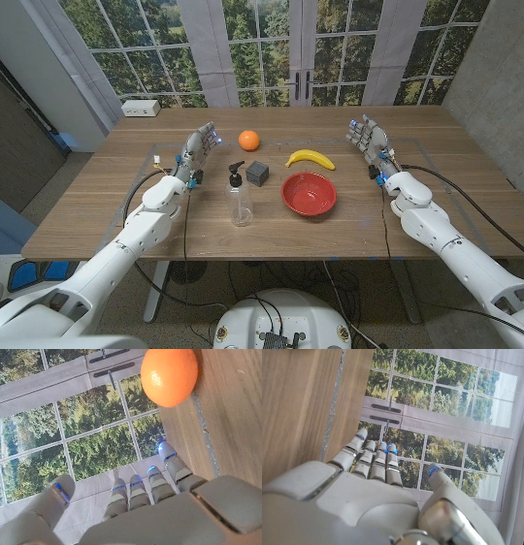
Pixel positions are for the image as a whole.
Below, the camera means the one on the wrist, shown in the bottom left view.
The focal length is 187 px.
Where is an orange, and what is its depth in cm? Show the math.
Position in the image: (170, 371)
Edges: (141, 373), (198, 373)
Size in pixels = 198 - 141 = 57 px
True size ≈ 7.0 cm
Distance = focal length · true size / size in pixels = 187 · 7.0 / 57 = 23.0 cm
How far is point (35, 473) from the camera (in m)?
0.52
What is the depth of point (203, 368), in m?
0.23
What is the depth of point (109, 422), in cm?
53.7
